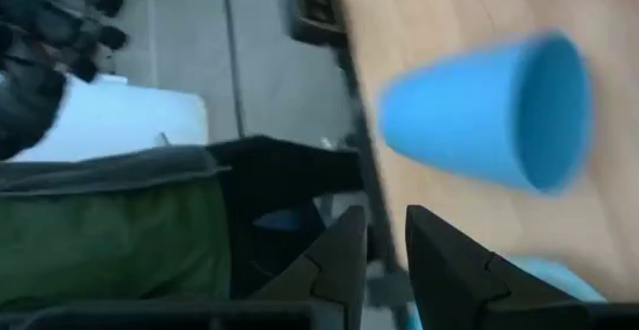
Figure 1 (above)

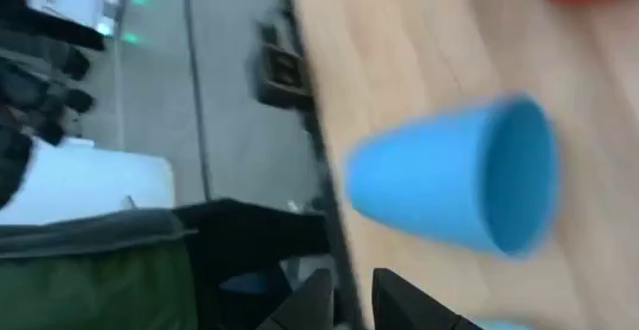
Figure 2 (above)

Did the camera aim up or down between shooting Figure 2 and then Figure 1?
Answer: down
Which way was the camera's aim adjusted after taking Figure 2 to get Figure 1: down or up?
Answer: down
